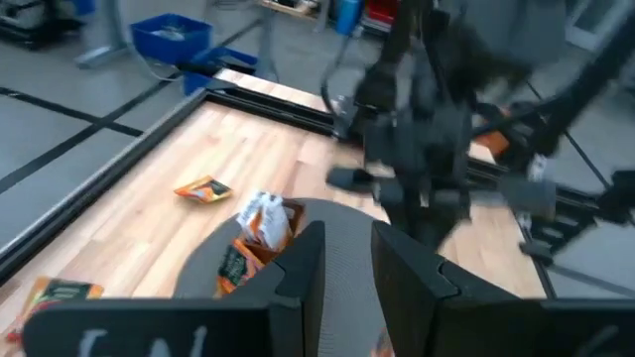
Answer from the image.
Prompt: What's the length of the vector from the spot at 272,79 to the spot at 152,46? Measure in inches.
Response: 39.4 in

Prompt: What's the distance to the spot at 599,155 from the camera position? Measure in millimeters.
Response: 3078 mm

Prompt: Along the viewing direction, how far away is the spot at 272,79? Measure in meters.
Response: 2.445 m

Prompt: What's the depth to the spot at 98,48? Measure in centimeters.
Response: 253.0 cm

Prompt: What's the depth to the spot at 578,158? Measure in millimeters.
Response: 2941 mm

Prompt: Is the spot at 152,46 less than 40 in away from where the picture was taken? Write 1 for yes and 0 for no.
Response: 0

